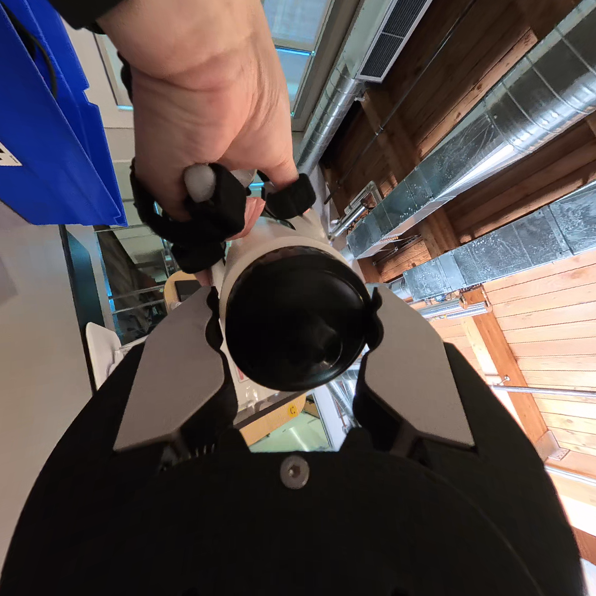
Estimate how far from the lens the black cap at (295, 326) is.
~10.0 cm.
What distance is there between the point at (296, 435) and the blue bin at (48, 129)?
~519.3 cm.
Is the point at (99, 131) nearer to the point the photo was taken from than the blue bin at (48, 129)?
No.
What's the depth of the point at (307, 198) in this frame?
~18.2 cm.
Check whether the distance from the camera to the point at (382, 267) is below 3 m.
No.
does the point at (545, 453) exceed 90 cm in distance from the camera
Yes.
